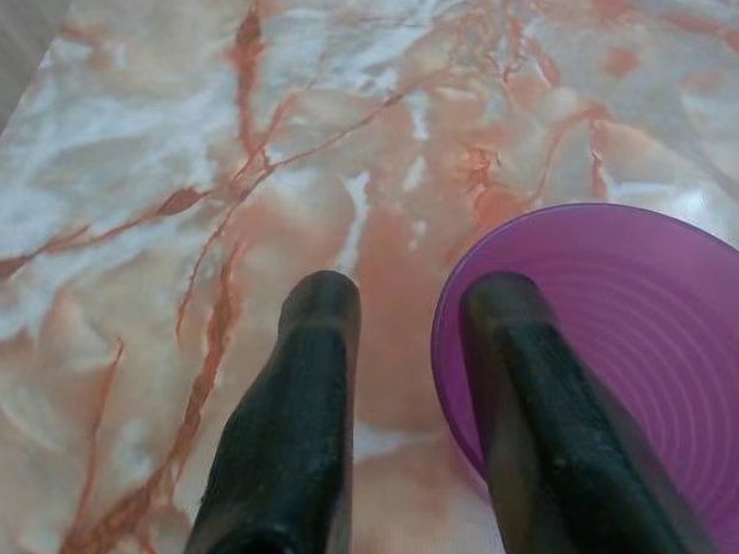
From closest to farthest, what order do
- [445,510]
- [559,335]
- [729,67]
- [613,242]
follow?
[559,335] → [613,242] → [445,510] → [729,67]

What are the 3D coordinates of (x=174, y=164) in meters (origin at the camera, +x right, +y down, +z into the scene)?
(-0.101, -0.059, 0.250)

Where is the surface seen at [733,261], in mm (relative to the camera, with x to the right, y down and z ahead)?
(81, -3, 104)

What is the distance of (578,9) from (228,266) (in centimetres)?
25.9

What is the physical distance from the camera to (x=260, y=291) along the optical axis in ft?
0.672

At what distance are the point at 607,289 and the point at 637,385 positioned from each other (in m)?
0.027

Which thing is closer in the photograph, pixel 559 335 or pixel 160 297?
pixel 559 335

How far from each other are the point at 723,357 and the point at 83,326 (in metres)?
0.225

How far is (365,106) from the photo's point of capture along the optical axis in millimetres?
259

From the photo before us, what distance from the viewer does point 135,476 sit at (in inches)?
6.69

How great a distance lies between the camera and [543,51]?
271mm

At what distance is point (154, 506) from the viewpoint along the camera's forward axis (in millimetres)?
164

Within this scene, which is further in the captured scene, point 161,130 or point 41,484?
point 161,130

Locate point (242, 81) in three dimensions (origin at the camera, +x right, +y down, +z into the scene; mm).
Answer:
(-75, -115, 281)

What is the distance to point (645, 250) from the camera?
11.9 cm

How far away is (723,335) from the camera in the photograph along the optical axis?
0.111 m

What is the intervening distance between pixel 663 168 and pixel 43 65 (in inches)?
14.50

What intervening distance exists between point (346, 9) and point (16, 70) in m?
0.914

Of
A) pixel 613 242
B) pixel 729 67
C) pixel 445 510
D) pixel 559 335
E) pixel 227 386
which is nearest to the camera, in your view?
pixel 559 335

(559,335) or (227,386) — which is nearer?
(559,335)

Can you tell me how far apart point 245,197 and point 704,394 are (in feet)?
0.643

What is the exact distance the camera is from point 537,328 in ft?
0.254

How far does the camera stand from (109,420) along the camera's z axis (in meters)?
0.182
